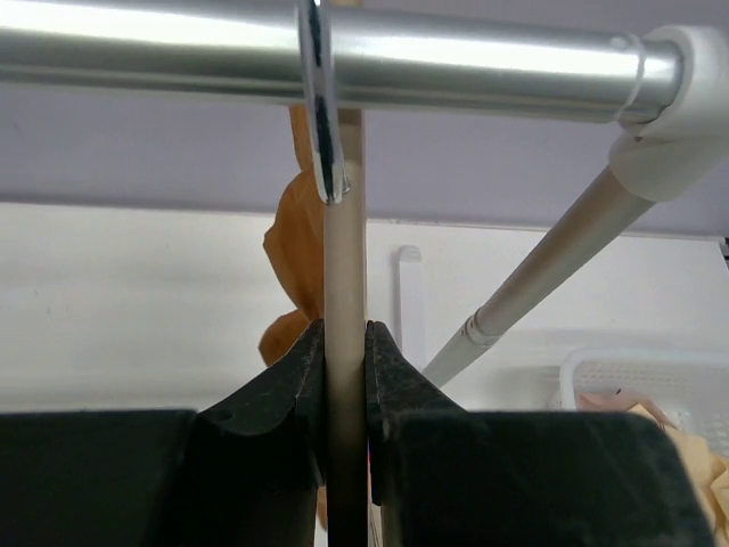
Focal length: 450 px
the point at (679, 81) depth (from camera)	10 cm
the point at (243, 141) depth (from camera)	47 cm
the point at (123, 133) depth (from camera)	45 cm
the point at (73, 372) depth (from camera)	47 cm
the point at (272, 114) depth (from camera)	44 cm
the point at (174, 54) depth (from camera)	8 cm
